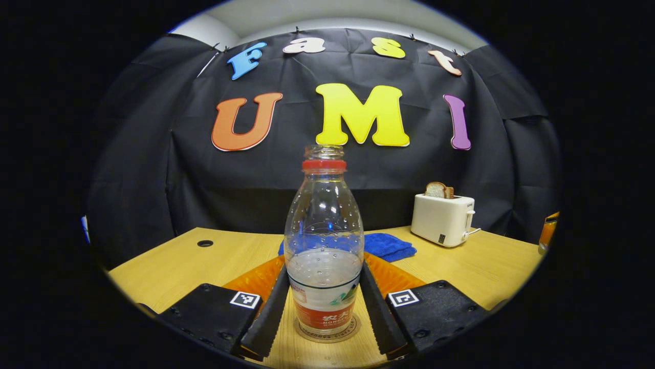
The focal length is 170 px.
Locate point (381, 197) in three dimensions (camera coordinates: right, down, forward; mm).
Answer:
(176, 33, 502)

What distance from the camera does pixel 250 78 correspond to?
0.499 metres

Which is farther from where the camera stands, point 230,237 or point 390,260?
point 230,237

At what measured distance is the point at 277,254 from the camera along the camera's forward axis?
359 mm

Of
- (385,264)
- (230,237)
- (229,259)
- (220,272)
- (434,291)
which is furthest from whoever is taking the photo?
(230,237)

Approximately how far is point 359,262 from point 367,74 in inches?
27.78

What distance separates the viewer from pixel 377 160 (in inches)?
19.41

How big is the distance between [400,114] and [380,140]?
6.19 inches

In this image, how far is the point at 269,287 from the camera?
8.5cm

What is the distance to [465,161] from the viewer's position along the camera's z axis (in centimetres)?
50.9

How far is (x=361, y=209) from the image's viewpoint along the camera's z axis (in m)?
0.507

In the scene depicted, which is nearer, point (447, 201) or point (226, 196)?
point (447, 201)

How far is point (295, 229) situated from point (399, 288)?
81 millimetres

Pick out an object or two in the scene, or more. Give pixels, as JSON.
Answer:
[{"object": "wooden table", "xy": [169, 266]}, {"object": "round coaster", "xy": [356, 328]}, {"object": "clear water bottle", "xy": [324, 230]}]

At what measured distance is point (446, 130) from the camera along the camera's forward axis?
50.9 centimetres

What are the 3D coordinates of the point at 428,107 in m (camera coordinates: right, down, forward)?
(0.420, -0.376, 0.506)

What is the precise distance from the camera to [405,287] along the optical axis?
0.076 metres

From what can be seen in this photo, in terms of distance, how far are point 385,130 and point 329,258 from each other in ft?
1.692
